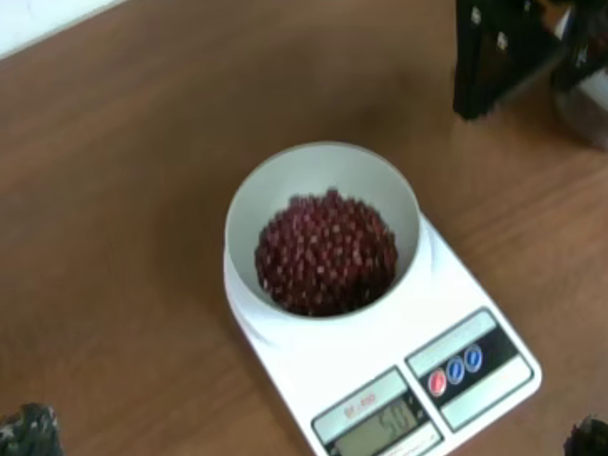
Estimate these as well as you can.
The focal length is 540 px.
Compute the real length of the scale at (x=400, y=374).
0.218 metres

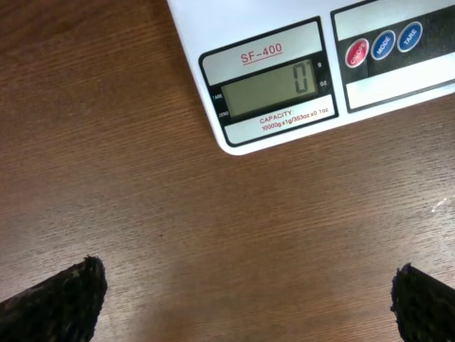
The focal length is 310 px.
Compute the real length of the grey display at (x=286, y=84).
0.052 metres

